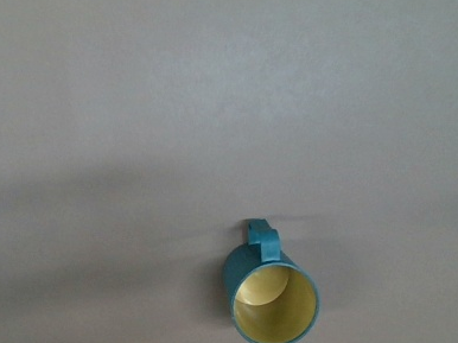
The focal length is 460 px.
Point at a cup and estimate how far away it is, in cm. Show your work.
Position in the image: (272, 296)
Edges: (234, 250), (300, 339)
Size in pixels = sqrt((300 - 234)^2 + (339 - 250)^2) = 111 px
Actual size: about 11.3 cm
Distance from the camera = focal length * actual size / size in pixels = 460 * 11.3 / 111 = 46.8 cm
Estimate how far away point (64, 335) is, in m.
0.523
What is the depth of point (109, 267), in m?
0.507
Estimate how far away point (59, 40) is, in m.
0.457
